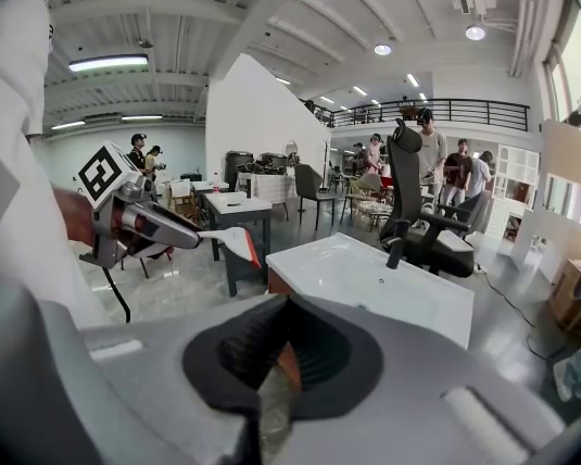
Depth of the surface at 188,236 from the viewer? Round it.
20 centimeters
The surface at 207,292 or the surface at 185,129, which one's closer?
the surface at 207,292
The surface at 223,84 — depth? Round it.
230 centimeters
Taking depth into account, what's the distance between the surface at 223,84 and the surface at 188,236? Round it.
372 centimeters
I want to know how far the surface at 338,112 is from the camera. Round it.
573 centimeters
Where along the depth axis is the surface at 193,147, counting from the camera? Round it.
459 centimeters
